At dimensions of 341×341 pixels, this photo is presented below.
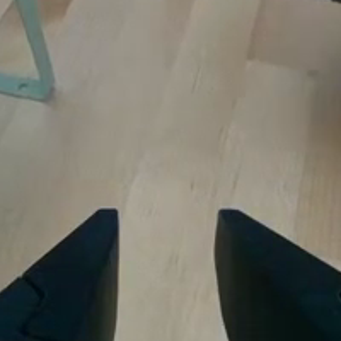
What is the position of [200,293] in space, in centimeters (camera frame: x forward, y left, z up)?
(29.9, -1.5, -6.5)

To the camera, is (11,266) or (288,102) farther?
(288,102)

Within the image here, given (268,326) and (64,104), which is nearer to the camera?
(268,326)

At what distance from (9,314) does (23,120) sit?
313 millimetres

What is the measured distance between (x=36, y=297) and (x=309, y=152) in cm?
29.5

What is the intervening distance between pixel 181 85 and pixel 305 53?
0.09 meters

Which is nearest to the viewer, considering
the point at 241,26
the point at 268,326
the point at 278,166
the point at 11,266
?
the point at 268,326

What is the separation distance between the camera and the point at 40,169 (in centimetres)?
34.1

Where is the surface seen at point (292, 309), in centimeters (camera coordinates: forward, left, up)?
(7.2, -1.5, -1.7)

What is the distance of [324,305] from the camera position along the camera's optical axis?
7.1 centimetres

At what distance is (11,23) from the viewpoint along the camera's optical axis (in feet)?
1.35

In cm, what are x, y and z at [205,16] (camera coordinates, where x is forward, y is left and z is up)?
(40.9, -2.5, 11.5)

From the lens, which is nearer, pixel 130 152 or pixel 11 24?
pixel 130 152

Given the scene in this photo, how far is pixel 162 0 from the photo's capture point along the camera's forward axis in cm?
42.0

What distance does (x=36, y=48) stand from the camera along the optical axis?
0.33 meters

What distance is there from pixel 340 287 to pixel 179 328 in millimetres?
225

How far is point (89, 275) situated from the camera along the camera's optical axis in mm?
75

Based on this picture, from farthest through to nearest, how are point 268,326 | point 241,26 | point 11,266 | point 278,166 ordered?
point 241,26 > point 278,166 > point 11,266 > point 268,326

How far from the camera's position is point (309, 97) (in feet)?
1.20

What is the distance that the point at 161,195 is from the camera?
0.33 meters

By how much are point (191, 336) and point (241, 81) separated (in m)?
0.17

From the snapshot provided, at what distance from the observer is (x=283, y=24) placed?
0.40 metres

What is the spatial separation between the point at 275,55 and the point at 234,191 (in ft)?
0.37
